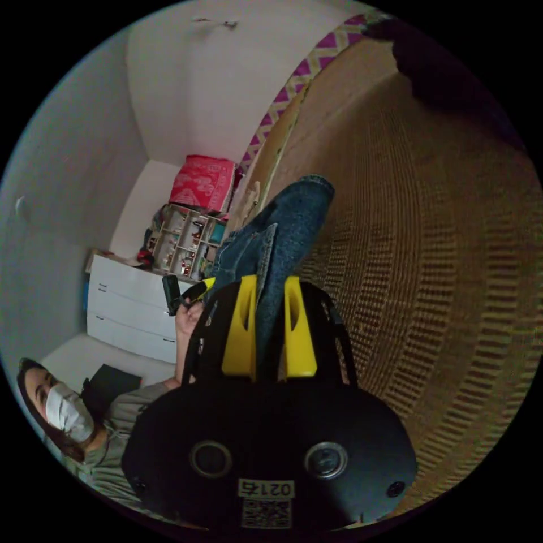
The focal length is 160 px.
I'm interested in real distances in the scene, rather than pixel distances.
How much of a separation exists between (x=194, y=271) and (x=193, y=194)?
1238 mm

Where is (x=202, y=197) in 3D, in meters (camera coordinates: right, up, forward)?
(-1.033, 1.150, 2.102)

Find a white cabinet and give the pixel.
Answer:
(130, 311)

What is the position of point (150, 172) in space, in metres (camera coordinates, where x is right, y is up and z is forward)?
(-2.110, 1.776, 1.966)

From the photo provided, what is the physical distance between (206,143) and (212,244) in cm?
156.8

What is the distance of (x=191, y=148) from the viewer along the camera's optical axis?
1759mm

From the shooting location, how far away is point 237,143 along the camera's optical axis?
5.517 ft

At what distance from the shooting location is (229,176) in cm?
209.2

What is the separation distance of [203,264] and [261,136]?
206.2 centimetres

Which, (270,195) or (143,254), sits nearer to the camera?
(270,195)

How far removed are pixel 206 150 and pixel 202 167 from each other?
26.4cm

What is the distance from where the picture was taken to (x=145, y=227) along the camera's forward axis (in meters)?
2.10

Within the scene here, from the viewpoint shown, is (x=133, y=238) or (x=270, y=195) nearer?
(x=270, y=195)

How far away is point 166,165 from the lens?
6.734 feet

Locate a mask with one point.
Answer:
(62,407)

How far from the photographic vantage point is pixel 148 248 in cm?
216.1

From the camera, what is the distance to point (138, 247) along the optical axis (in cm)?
209.4

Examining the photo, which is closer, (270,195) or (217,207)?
(270,195)

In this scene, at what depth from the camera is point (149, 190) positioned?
2.02 meters
